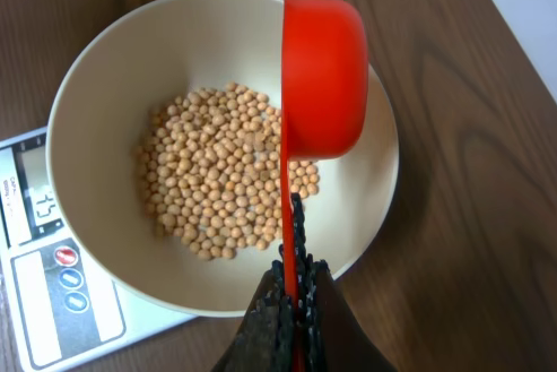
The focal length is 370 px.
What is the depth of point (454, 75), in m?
0.336
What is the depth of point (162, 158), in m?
0.225
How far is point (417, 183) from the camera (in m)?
0.297
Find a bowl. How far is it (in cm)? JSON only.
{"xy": [197, 40], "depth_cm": 21.9}
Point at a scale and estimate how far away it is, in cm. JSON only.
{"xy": [79, 317], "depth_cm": 21.9}
